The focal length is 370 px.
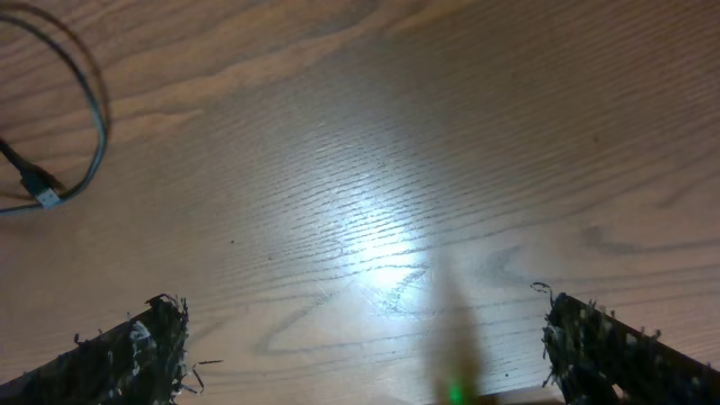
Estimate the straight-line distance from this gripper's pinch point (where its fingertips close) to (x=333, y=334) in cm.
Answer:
26.6

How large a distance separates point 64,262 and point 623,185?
1.554 feet

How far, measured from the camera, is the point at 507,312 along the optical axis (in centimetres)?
31.5

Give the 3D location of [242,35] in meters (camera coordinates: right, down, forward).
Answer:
(-0.075, -0.109, 0.238)

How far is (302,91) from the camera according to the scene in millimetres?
251

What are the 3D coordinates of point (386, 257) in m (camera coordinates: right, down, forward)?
(0.025, 0.046, 0.302)

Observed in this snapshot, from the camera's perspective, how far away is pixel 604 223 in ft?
0.894

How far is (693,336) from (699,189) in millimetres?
142

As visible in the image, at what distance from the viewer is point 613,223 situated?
272 mm

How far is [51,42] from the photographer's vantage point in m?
0.251

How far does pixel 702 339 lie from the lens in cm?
30.8

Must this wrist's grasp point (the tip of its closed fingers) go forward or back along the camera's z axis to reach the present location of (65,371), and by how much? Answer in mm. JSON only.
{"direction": "back", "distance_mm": 34}

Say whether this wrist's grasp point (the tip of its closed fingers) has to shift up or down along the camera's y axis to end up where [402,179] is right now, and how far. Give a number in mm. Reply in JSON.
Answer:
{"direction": "up", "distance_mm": 51}

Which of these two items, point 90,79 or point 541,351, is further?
point 541,351

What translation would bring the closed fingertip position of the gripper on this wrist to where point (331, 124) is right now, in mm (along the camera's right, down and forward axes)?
(-18, -89, 164)

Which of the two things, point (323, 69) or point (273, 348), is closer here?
point (323, 69)

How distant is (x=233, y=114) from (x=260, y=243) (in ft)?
0.356

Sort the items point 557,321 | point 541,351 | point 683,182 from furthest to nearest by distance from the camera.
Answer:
point 541,351
point 683,182
point 557,321

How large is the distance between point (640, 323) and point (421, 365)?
0.630 feet

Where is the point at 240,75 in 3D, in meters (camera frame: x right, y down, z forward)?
(-0.080, -0.086, 0.250)

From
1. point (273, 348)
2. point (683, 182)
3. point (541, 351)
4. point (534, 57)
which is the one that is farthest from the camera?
point (273, 348)

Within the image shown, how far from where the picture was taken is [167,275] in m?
0.332

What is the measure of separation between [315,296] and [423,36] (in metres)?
0.227

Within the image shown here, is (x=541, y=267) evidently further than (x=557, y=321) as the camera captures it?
Yes

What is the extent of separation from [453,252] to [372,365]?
0.486ft

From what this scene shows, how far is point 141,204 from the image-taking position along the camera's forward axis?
301 mm

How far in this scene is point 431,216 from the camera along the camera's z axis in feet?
0.927
